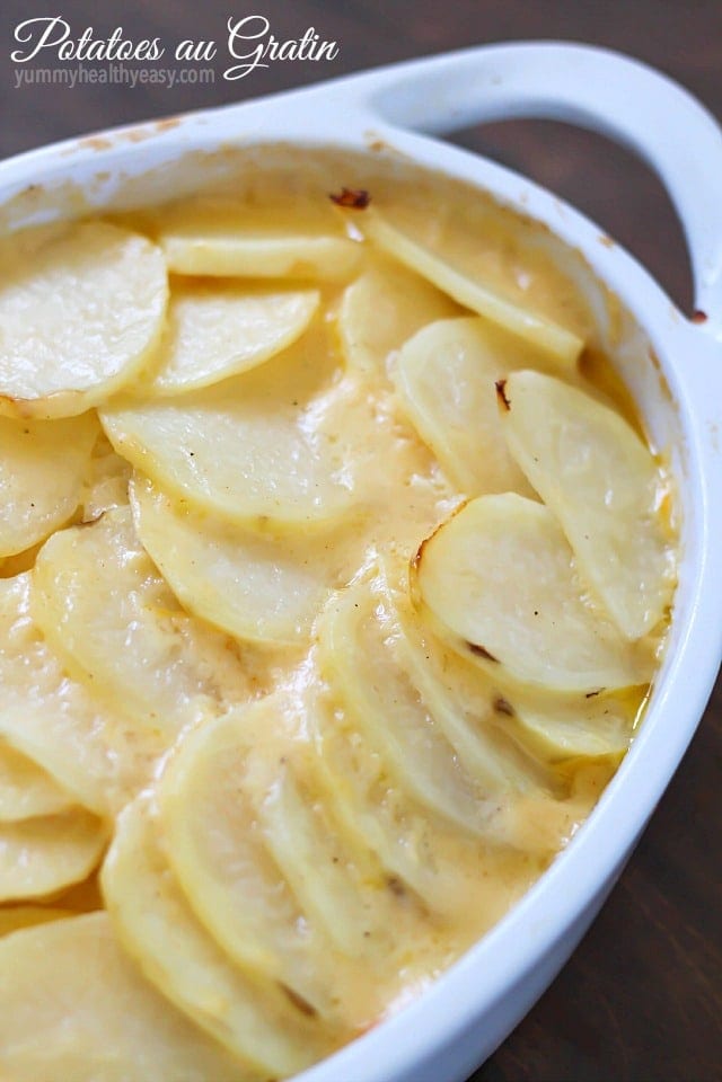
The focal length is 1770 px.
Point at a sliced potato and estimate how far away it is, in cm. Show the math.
Location: (237, 858)
Endpoints: (192, 732), (325, 1016)
Size in pixels = sqrt((325 - 192)^2 + (1016 - 732)^2) = 314 px
Actual size ≈ 7.0 cm
Distance from the camera = focal length * actual size / size in pixels = 1770 * 7.0 / 314 = 39.5 cm
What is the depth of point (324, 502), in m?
0.446
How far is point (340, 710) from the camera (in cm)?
41.5
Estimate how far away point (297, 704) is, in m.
0.418
